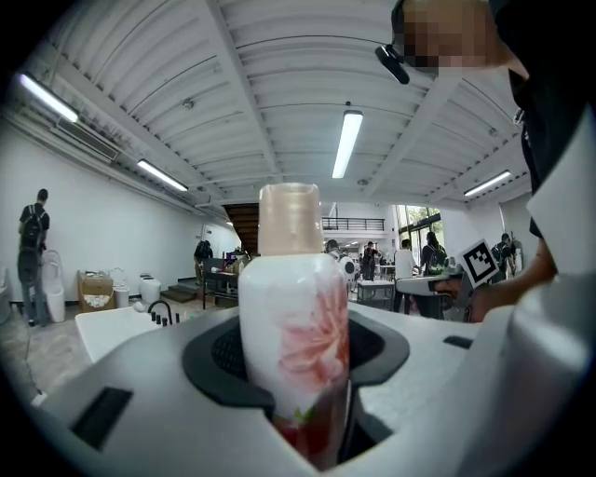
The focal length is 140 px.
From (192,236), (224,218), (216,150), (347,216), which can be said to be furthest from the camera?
(347,216)

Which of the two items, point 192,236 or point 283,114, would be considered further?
point 192,236

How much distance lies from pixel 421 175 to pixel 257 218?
4477 millimetres

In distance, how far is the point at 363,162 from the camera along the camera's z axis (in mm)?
2206

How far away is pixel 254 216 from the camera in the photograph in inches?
169.66

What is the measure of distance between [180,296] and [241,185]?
127.25 inches

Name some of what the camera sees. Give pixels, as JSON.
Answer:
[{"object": "bottle", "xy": [293, 344]}]

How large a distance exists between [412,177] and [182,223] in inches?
248.11

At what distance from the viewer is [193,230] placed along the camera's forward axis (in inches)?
166.61

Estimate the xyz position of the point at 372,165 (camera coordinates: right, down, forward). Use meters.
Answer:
(1.391, -1.327, 2.252)

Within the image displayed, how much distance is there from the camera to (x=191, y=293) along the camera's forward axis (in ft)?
9.913

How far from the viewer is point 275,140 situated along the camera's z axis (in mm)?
1820

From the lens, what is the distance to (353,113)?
1.026 m

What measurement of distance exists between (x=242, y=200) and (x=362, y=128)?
307.9 cm

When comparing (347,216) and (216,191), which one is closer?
(216,191)

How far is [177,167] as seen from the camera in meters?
1.883

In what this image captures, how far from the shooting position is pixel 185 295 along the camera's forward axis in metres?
2.891

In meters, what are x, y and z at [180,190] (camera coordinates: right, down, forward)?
(-3.191, -1.267, 3.071)
